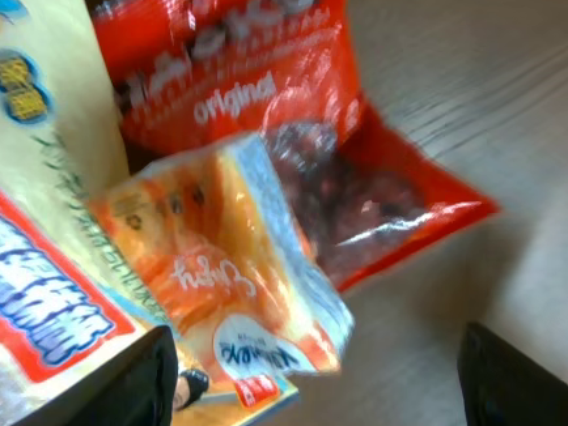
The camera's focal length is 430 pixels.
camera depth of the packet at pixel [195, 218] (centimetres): 11.3
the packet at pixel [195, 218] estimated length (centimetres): 7.4
